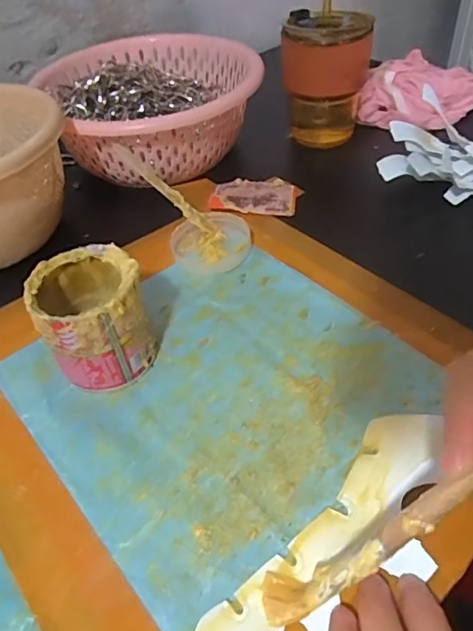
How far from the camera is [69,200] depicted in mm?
495

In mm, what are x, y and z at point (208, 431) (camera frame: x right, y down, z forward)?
(-17, 70, 303)

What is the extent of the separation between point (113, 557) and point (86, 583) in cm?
1.7

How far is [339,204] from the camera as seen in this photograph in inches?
19.43

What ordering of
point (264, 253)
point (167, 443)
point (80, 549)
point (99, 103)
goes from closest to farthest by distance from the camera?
1. point (80, 549)
2. point (167, 443)
3. point (264, 253)
4. point (99, 103)

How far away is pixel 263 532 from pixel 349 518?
45mm

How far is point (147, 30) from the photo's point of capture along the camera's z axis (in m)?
0.60

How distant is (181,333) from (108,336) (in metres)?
0.07

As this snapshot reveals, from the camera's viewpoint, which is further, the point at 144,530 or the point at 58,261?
the point at 58,261

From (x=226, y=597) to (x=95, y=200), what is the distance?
15.01 inches

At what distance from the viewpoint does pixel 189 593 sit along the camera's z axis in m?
0.24

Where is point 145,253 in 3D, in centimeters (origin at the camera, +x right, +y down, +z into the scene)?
(-7.6, -5.2, 42.0)

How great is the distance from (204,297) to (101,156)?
0.597 ft

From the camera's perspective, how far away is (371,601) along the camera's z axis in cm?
22.5

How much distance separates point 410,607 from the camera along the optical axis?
0.718ft

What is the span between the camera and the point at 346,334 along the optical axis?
0.35 m

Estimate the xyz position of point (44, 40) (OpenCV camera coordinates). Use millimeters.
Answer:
(-208, -298, 542)

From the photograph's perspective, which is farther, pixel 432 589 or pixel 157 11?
pixel 157 11

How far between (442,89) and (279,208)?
0.25 m

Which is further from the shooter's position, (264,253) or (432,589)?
(264,253)

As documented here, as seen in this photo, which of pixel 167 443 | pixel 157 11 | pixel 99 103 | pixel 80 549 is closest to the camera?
pixel 80 549

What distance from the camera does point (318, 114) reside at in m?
0.51

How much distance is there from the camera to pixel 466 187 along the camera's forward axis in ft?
1.44
